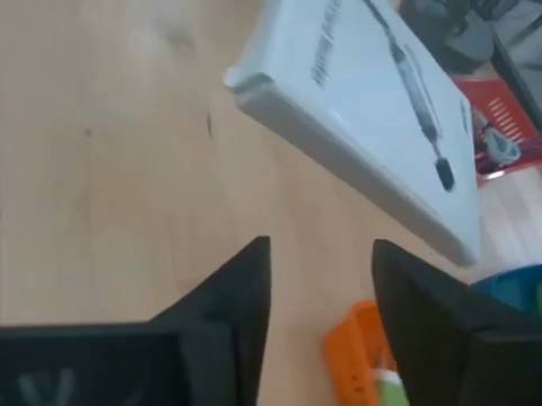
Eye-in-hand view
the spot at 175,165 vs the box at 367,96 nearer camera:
the box at 367,96
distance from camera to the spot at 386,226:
33.7 cm
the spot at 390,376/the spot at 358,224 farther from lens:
the spot at 358,224
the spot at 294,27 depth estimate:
9.3 cm
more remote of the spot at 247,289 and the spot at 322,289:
the spot at 322,289
